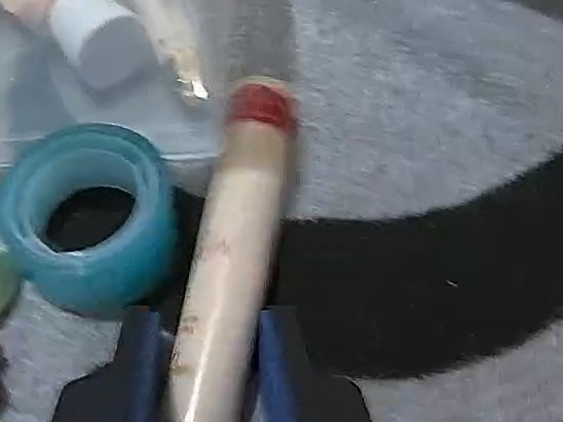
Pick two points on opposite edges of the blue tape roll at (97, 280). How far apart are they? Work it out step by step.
Physical size: about 3.7 cm
Edges: (11, 259), (168, 181)
Size in pixels = sqrt((168 - 11)^2 + (259 - 181)^2) = 175 px
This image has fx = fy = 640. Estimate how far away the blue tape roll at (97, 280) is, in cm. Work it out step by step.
Distance from the camera = focal length * physical size / size in pixels = 640 * 3.7 / 175 = 13.5 cm
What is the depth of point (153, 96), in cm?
13.8
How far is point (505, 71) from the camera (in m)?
0.15
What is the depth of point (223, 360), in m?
0.12
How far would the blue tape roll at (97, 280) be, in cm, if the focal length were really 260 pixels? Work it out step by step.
Distance from the camera = focal length * physical size / size in pixels = 260 * 3.7 / 175 = 5.5 cm
